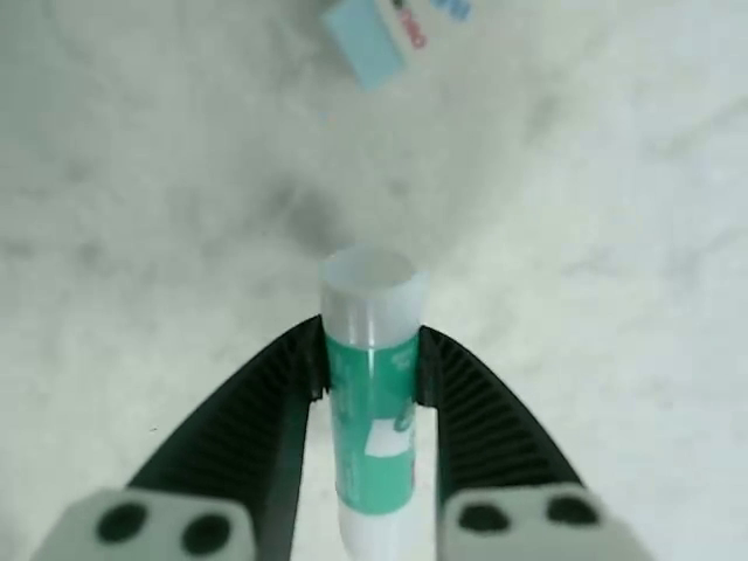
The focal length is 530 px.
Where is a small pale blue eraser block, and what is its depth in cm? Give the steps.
Location: (354, 22)
Endpoints: (343, 53), (385, 28)
Apparent size = sqrt((385 - 343)^2 + (53 - 28)^2) = 49 px
True size: about 1.1 cm
Depth = focal length * true size / apparent size = 530 * 1.1 / 49 = 11.9 cm
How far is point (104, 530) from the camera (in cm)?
7.3
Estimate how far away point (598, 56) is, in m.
0.13
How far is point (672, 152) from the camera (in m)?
0.14
